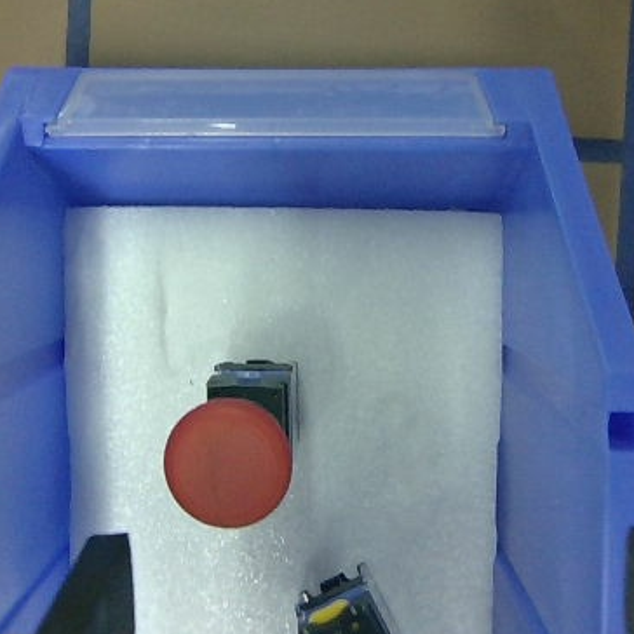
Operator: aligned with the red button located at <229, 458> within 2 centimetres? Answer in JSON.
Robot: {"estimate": false}
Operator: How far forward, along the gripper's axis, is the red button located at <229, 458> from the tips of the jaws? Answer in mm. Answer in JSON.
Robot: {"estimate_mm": 78}
